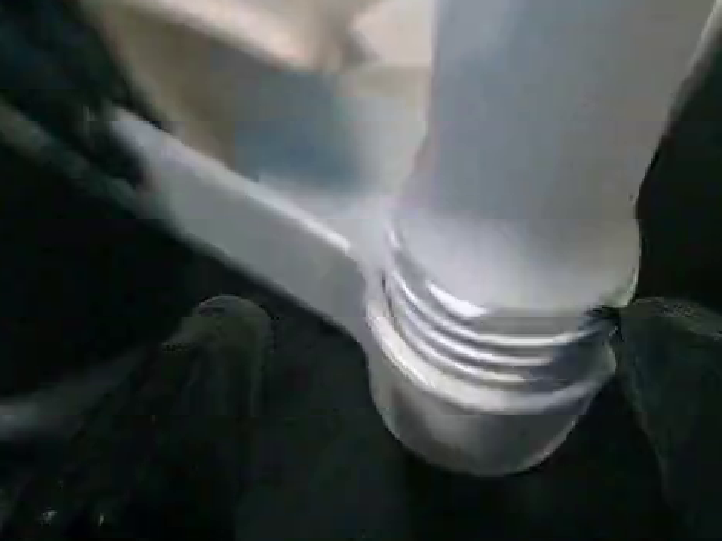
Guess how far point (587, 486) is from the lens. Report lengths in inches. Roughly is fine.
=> Depth: 5 inches.
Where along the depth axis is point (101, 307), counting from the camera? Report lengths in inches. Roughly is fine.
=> Point (101, 307) sits about 7 inches away.
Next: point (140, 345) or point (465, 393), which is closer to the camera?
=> That's point (465, 393).
